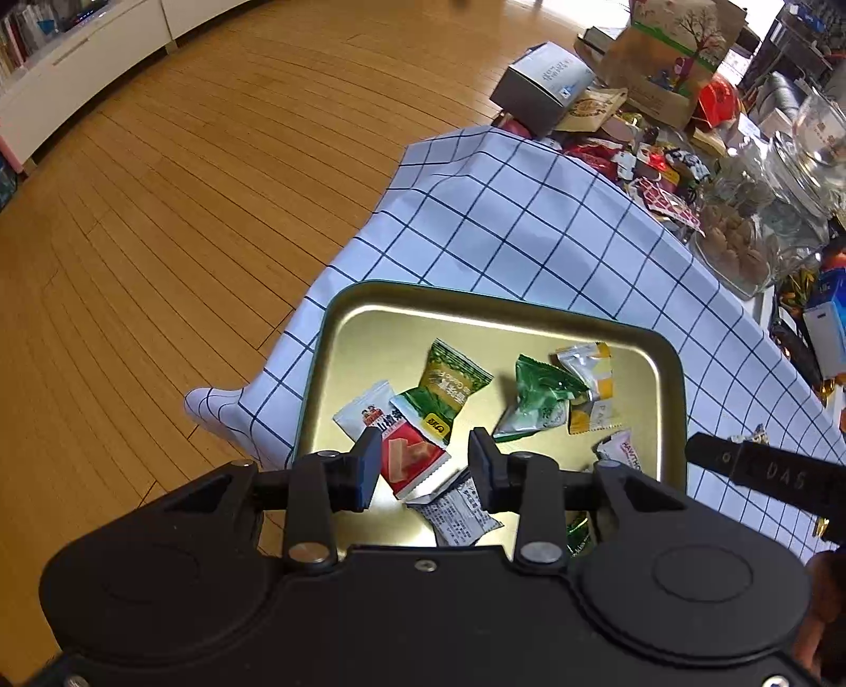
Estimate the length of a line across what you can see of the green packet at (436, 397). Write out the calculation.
Real size ≈ 6.5 cm
Endpoints: (416, 426), (466, 356)
Size in pixels = √((466 - 416)² + (426 - 356)²) = 86 px
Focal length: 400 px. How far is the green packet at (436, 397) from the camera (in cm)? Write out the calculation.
Depth = focal length × real size / size in pixels = 400 × 6.5 / 86 = 30.2 cm
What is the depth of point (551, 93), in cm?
33.7
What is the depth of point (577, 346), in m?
0.32
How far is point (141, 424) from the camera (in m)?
0.54
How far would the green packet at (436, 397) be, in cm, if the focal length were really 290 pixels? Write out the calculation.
Depth = focal length × real size / size in pixels = 290 × 6.5 / 86 = 21.9 cm
